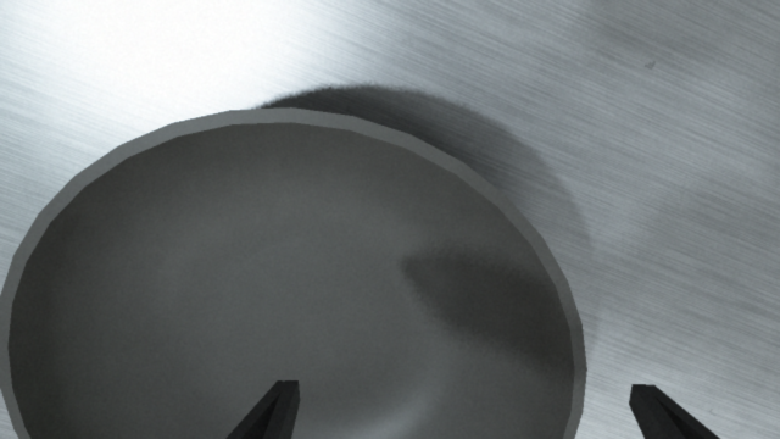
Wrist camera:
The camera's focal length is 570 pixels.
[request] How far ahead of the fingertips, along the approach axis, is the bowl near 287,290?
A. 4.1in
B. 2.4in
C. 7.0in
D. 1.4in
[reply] B
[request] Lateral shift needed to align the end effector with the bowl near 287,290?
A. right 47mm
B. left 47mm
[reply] B
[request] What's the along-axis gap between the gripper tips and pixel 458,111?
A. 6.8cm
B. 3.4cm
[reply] A
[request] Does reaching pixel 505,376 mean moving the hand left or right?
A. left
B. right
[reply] B
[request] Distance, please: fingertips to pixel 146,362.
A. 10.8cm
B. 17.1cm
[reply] A
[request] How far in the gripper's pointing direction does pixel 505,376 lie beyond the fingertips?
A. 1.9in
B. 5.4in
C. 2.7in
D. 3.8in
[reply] A
